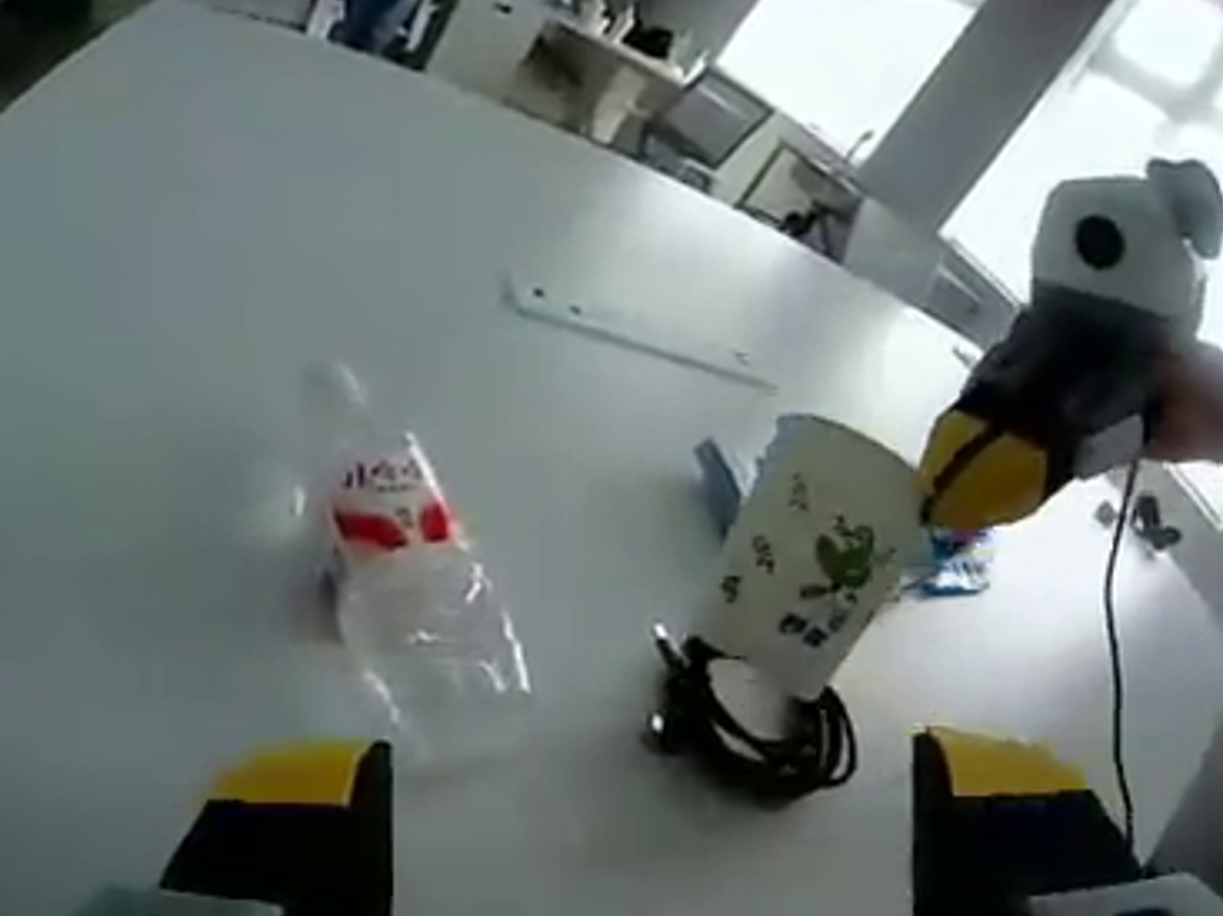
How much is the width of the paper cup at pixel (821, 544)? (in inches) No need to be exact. 2 in or so.
